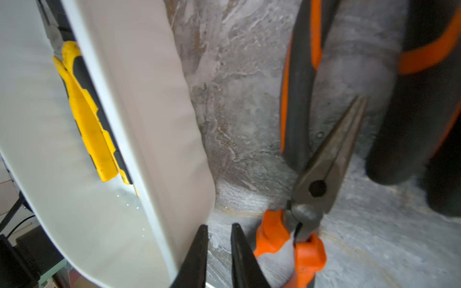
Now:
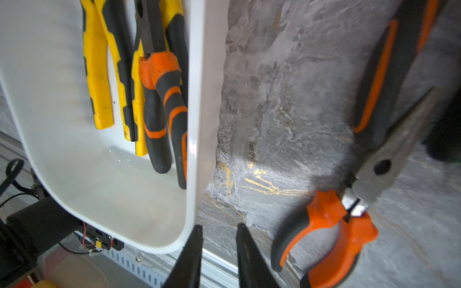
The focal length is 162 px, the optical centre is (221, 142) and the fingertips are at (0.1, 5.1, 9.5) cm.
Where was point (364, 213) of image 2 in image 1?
[311, 238]
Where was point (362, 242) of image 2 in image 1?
[310, 271]
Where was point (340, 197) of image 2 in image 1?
[283, 220]
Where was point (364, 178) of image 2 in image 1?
[301, 200]
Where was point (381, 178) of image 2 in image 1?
[319, 201]
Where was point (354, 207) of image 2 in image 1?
[297, 232]
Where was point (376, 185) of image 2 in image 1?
[316, 208]
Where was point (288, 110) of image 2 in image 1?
[226, 130]
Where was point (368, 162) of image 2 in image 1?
[302, 183]
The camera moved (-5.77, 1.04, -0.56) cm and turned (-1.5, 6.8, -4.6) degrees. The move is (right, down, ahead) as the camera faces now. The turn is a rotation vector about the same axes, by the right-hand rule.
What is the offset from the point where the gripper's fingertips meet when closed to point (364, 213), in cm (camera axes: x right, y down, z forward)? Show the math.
Same point in image 1: (311, 238)
Lens distortion: small
With the camera's turn undone = (311, 238) rotated by (1.5, -6.8, 4.6) degrees = (279, 233)
Parallax in x = 279 - 364 = -85 px
Pixels from centre = 279 - 221 = 58 px
Depth = (focal length * move right - pixels from centre * move ahead) / parallax = (162 * (-5.77) - 58 * (-0.56)) / (-85) = (-934.74 - (-32.48)) / (-85) = -902.26 / (-85) = 10.6 cm
Right of the camera ≈ 9.4 cm
Down from the camera ≈ 4.4 cm
From the fingertips = (right, down, depth) - fingertips = (9.4, 4.4, 10.6) - (0.1, 5.1, 9.5) = (9.3, -0.7, 1.1) cm
Would closing now pinch that exact spot? no
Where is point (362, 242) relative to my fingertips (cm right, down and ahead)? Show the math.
Same point in image 1: (310, 271)
Lens distortion: small
With the camera's turn undone = (310, 271) rotated by (1.5, -6.8, 4.6) degrees = (275, 263)
Parallax in x = 275 - 362 = -87 px
Pixels from centre = 275 - 221 = 54 px
Depth = (focal length * move right - pixels from centre * move ahead) / parallax = (162 * (-5.77) - 54 * (-0.56)) / (-87) = (-934.74 - (-30.24)) / (-87) = -904.5 / (-87) = 10.4 cm
Right of the camera ≈ 9.1 cm
Down from the camera ≈ 6.0 cm
From the fingertips = (right, down, depth) - fingertips = (9.1, 6.0, 10.4) - (0.1, 5.1, 9.5) = (9.0, 0.9, 0.9) cm
Would closing now pinch that exact spot? no
